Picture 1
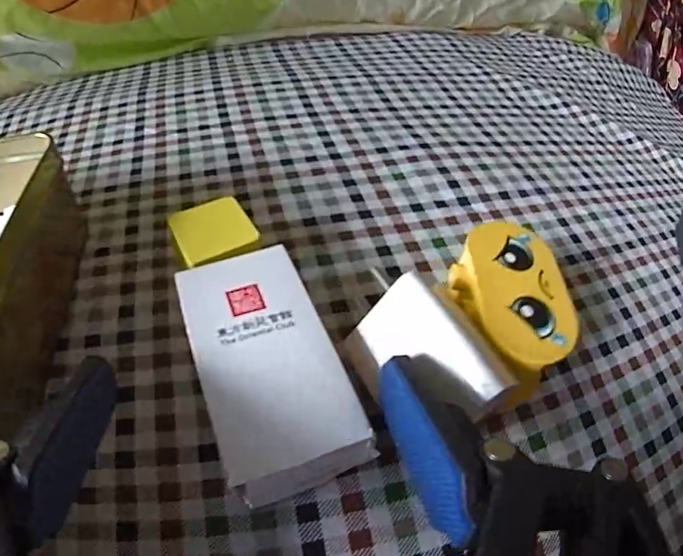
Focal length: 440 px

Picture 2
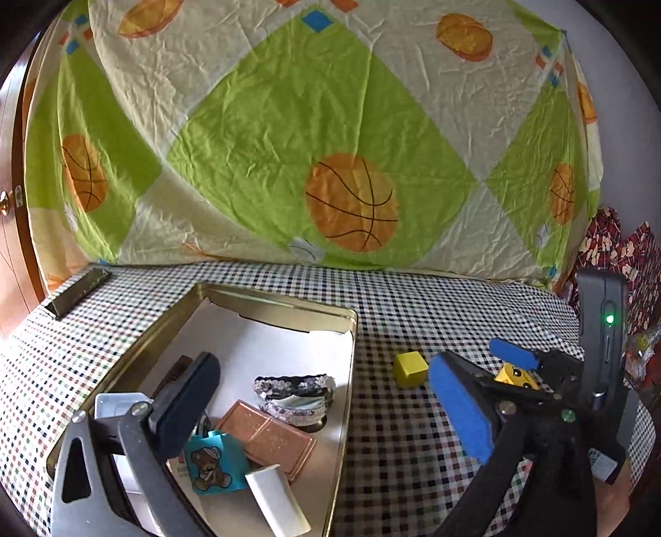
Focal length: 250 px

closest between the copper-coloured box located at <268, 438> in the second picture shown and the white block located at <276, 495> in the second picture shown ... white block
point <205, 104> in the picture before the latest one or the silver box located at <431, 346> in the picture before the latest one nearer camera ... silver box located at <431, 346> in the picture before the latest one
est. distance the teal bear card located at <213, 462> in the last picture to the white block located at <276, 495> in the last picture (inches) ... 1.7
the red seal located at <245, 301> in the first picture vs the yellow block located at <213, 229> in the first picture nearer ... red seal
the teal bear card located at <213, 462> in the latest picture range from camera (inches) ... 4.5
